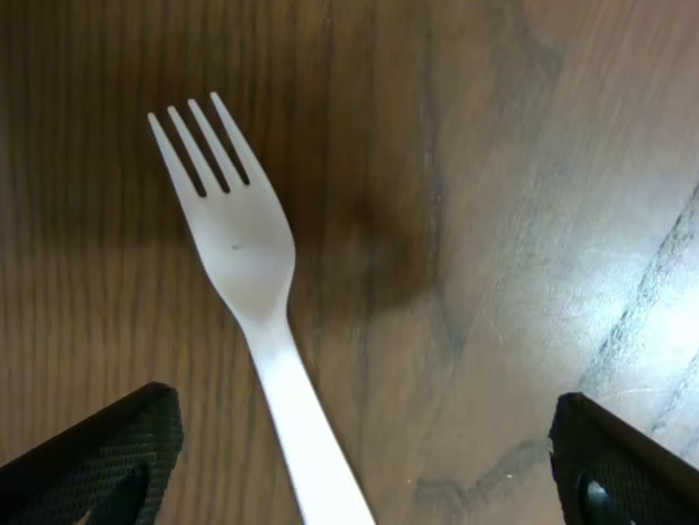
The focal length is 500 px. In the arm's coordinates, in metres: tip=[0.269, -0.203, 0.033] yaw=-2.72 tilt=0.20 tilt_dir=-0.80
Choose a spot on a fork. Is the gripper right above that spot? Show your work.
Fork: pixel (238, 224)
Where the gripper would land: (374, 333)
Error right in the picture ≈ -0.036 m
Error up in the picture ≈ 0.030 m
Picture right, in the arm's axes = (cos(yaw), sin(yaw)) = (cos(-2.72), sin(-2.72)) = (-0.912, -0.409)
Picture up, in the arm's axes = (-sin(yaw), cos(yaw)) = (0.409, -0.912)
Move = error right × picture right + error up × picture up = -0.036 × (-0.912, -0.409) + 0.030 × (0.409, -0.912) = (0.045, -0.013) m
Goal = tip + move = (0.269, -0.203) + (0.045, -0.013) = (0.314, -0.216) m
Length of the move = √(0.045² + (-0.013)²) = 0.047 m
Lined up (within 0.02 m)? 0.047 ≥ 0.02, so no
